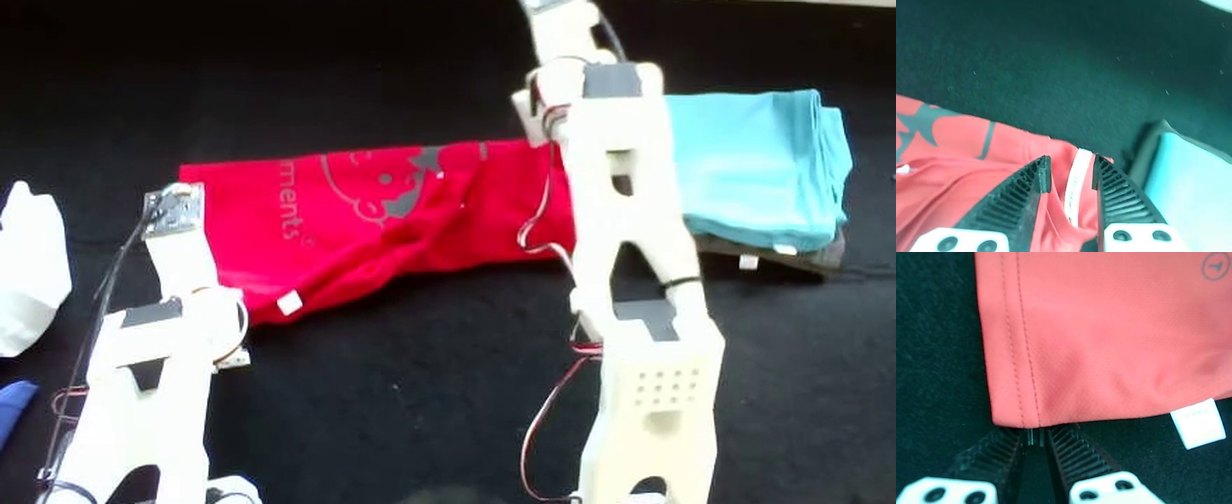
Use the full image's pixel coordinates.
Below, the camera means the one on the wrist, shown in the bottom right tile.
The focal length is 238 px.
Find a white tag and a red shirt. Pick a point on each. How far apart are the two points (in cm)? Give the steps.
White tag: pixel (1198, 423), depth ≈ 12.3 cm
Red shirt: pixel (1106, 330), depth ≈ 11.1 cm
Offset across the image ≈ 6.7 cm
Depth offset = 12.3 − 11.1 = 1.2 cm
Total distance = √(offset across the image² + depth offset²) = √(6.7² + 1.2²) = 6.8 cm
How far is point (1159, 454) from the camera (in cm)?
12.6
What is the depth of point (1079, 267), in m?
0.105
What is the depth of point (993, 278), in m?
0.101
